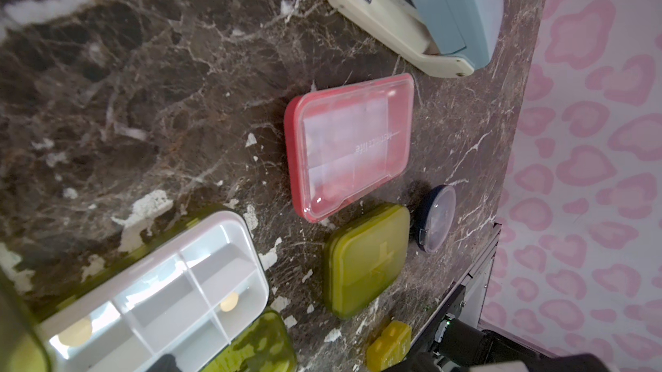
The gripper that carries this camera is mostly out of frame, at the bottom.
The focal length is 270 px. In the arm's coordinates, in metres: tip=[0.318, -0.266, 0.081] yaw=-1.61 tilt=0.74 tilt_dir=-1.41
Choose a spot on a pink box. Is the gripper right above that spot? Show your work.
Pink box: pixel (349, 145)
Spot straight below the gripper: (223, 301)
Gap right in the picture: about 0.084 m
Gap up in the picture: about 0.062 m
Picture right, in the arm's axes = (cos(yaw), sin(yaw)) = (cos(-1.61), sin(-1.61)) = (-0.039, -0.999)
Picture up, in the arm's axes = (-sin(yaw), cos(yaw)) = (0.999, -0.039)
Move = gap right * picture right + gap up * picture up = 0.084 * (-0.039, -0.999) + 0.062 * (0.999, -0.039) = (0.059, -0.086) m
New position = tip + move = (0.318, -0.266) + (0.059, -0.086) = (0.377, -0.352) m
Distance to move = sqrt(0.059^2 + (-0.086)^2) = 0.104 m
Lined up (within 0.02 m)? 0.104 >= 0.02, so no
